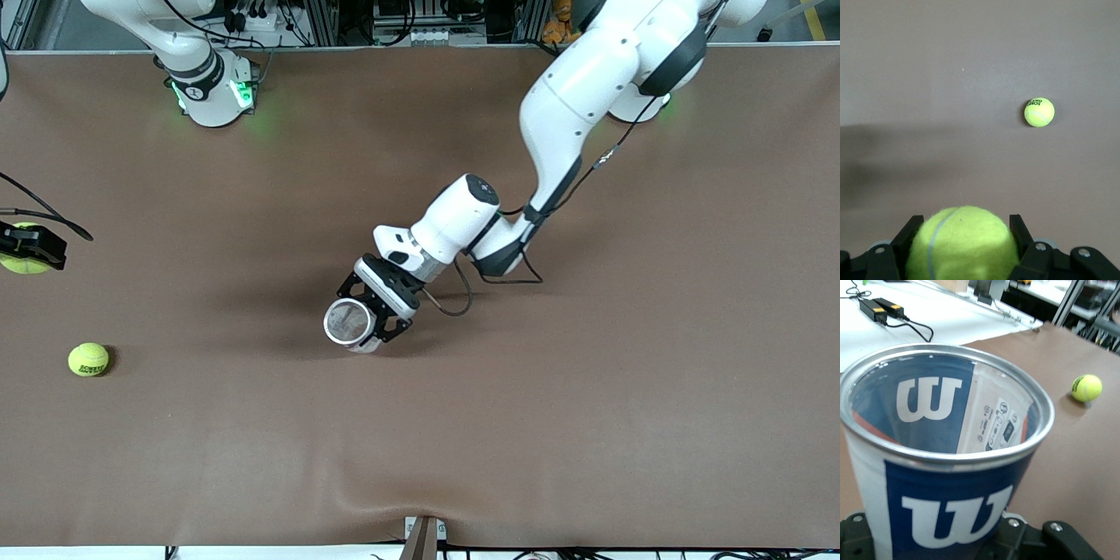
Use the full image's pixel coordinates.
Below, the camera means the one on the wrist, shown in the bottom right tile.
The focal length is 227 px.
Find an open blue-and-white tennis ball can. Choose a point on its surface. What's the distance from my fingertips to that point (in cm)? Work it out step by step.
Where the fingertips would meet: pixel (936, 507), depth ≈ 16.4 cm
Open blue-and-white tennis ball can: pixel (943, 455), depth ≈ 6.1 cm
Ahead = object depth - fingertip depth = 6.1 - 16.4 = -10.3 cm
Right of the fingertips ≈ 0.9 cm
Down from the fingertips ≈ -5.3 cm
Distance = √(ahead² + right² + down²) = √((-10.3)² + 0.9² + (-5.3)²) = 11.6 cm
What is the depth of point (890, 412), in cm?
11.7
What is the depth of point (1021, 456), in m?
0.067
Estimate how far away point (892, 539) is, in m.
0.083
